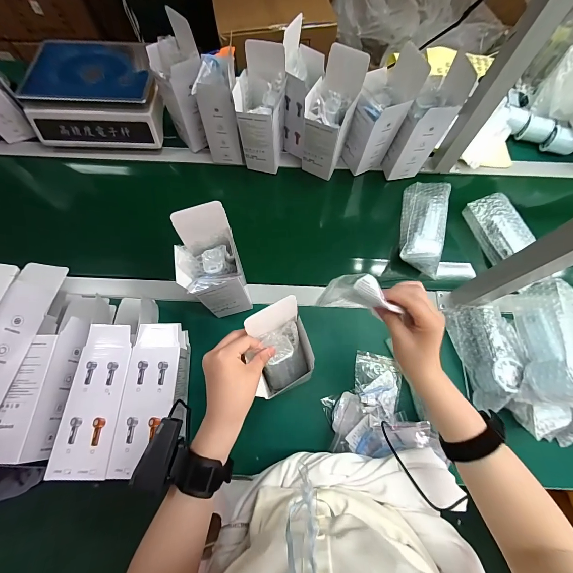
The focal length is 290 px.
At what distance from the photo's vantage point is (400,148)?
61.1 cm

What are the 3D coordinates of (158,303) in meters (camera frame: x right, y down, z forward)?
(-0.255, 0.034, 0.581)

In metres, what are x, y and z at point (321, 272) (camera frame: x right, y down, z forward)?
(0.123, -0.050, 1.018)

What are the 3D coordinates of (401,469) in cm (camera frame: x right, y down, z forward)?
(15.6, 24.9, 39.5)

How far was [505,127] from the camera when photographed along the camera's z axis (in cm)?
65.8

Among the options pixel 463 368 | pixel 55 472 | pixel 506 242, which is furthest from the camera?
pixel 506 242

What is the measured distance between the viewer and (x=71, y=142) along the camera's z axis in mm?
696

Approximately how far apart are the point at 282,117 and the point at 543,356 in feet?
2.11

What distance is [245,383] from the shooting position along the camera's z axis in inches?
12.81

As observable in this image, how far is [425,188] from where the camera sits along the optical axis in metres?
0.63

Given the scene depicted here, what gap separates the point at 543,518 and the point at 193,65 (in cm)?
81.9

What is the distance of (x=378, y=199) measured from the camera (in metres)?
0.77

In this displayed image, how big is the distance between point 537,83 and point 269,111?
740 mm

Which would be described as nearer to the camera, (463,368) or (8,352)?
(8,352)

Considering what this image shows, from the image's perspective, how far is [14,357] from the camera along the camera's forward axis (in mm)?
392

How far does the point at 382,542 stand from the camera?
0.25 metres

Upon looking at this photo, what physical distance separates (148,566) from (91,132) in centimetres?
78.7

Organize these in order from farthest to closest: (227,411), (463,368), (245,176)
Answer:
(245,176) → (463,368) → (227,411)

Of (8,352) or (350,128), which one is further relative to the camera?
(350,128)

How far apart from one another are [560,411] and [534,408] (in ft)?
0.12

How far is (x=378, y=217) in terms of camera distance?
0.81 meters

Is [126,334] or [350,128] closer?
[126,334]

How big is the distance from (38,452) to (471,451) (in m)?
0.54
